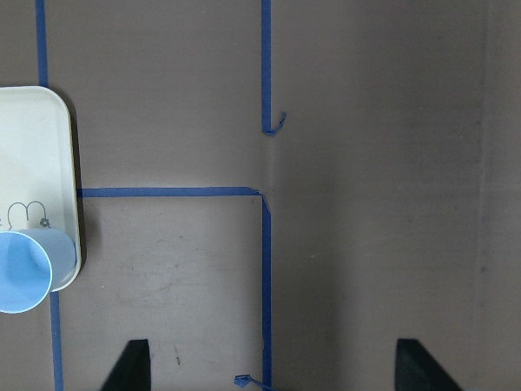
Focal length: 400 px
Operator: Should the end effector go left or right so it's aligned with the paper cup at (x=16, y=266)?
Robot: left
Operator: How far in front of the tool tip does the paper cup at (x=16, y=266) sit along the tool axis, ignoring sideways offset? Roughly is fine.
Robot: around 260 mm
